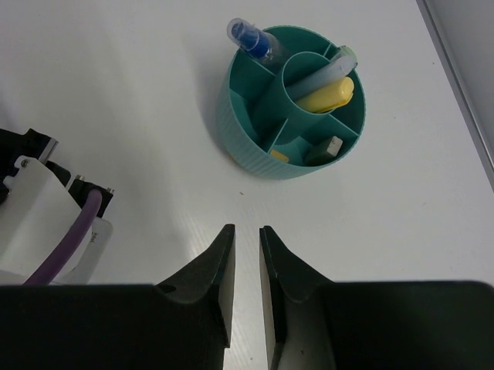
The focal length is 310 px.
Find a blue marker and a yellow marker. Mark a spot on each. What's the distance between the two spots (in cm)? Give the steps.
Blue marker: pixel (248, 36), depth ≈ 25.2 cm
Yellow marker: pixel (327, 94), depth ≈ 26.8 cm
Offset across the image ≈ 8.3 cm
Depth offset = 26.8 - 25.2 = 1.6 cm
Total distance = √(offset across the image² + depth offset²) = √(8.3² + 1.6²) = 8.5 cm
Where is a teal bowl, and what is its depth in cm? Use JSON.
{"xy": [242, 142], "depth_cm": 29.1}
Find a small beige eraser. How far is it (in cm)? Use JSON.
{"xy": [334, 144], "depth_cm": 31.6}
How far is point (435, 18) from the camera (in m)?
0.535
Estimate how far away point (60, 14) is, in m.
0.326
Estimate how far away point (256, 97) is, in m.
0.333
